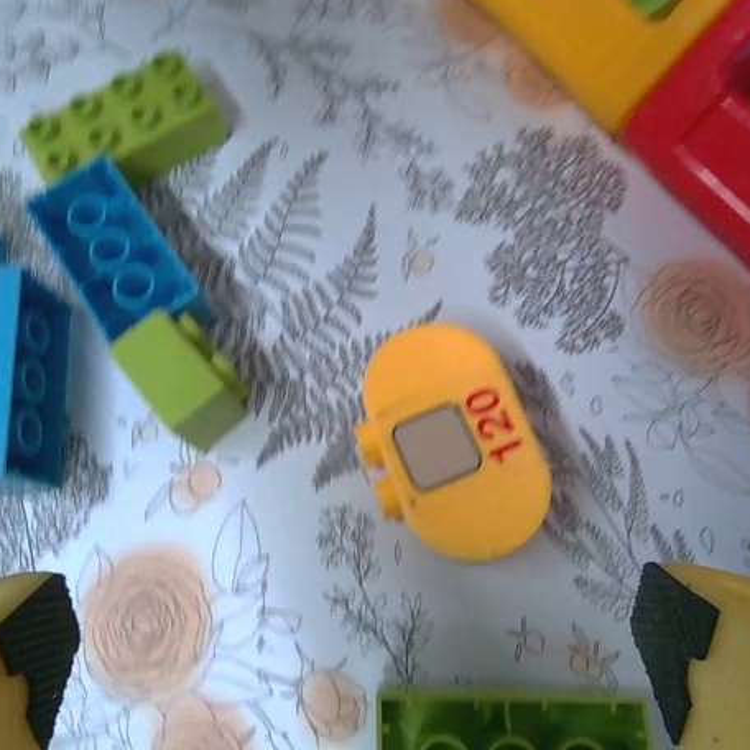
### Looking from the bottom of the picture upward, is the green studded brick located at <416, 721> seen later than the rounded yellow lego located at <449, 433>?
no

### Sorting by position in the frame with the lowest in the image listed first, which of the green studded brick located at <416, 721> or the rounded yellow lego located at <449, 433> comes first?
the green studded brick

